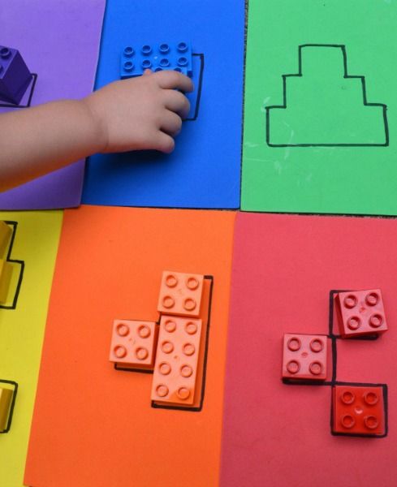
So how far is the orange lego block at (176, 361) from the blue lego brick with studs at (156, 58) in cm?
26.3cm

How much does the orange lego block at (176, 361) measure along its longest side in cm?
6.6cm

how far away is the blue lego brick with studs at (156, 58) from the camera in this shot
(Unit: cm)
63.3cm

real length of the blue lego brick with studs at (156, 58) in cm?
6.1cm

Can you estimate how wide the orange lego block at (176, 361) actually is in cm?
3.1cm

